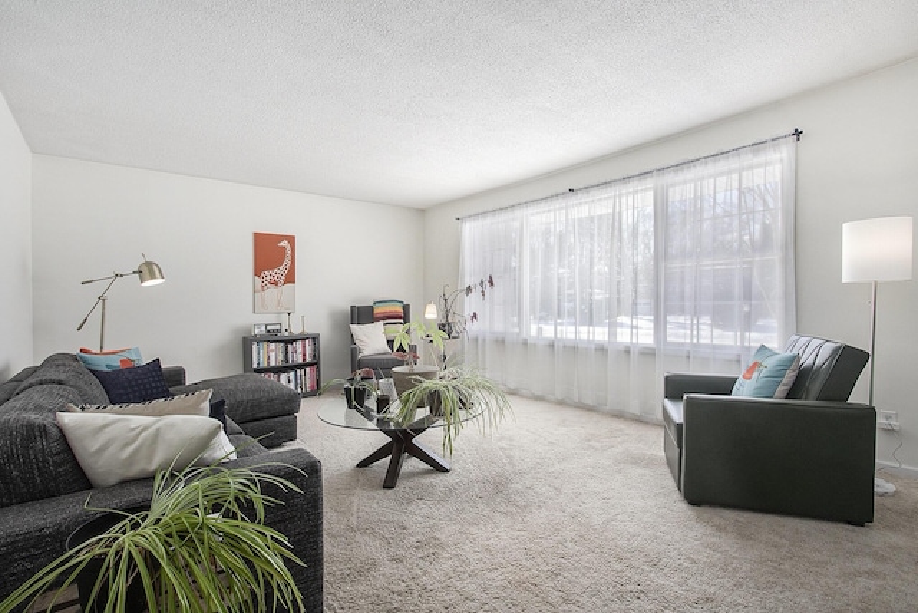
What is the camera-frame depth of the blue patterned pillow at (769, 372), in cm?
243.9
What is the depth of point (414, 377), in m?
2.943
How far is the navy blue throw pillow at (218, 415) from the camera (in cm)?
202.3
